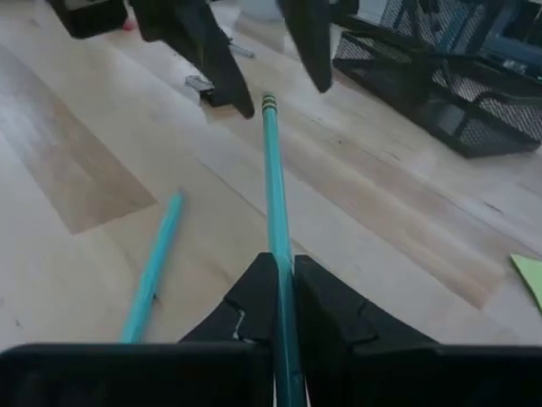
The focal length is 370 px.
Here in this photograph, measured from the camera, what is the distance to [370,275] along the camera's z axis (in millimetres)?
187

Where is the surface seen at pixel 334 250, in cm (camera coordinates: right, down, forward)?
(3.3, 2.5, 19.5)

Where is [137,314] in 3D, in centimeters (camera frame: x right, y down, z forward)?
(-5.2, 4.3, 13.9)

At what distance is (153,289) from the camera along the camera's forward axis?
0.15 metres

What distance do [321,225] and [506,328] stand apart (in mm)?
100

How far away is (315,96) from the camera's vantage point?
355 mm

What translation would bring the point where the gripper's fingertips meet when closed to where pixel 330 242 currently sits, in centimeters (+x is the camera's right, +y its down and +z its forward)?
(2.7, 0.2, 8.9)

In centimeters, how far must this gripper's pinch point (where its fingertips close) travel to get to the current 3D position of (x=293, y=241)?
8.4

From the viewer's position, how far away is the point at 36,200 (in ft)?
0.58

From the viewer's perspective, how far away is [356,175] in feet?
0.85

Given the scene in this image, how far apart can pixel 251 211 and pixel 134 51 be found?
250mm

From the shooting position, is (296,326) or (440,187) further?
(440,187)

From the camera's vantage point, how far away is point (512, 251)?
0.23 metres

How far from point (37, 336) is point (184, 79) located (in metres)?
0.26

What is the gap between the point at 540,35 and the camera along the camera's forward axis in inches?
99.96

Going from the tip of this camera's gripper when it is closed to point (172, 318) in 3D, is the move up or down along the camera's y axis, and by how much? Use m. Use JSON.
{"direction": "down", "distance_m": 0.027}

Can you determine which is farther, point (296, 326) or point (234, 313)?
point (296, 326)

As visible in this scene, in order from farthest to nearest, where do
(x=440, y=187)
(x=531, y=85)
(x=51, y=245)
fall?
(x=531, y=85) > (x=440, y=187) > (x=51, y=245)

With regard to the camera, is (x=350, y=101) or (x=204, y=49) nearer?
(x=204, y=49)

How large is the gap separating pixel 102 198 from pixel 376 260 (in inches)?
5.80

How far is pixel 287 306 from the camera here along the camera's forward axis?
0.09 metres

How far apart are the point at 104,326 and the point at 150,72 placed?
0.836 ft

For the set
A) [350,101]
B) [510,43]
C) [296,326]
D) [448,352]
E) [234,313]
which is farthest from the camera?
[510,43]

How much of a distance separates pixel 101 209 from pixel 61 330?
0.224ft

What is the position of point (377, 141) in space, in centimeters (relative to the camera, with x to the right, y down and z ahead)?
(8.7, -5.0, 30.7)

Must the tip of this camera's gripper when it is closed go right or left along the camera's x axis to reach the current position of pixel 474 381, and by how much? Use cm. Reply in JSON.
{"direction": "right", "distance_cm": 1.6}

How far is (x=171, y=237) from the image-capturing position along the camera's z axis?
176 mm
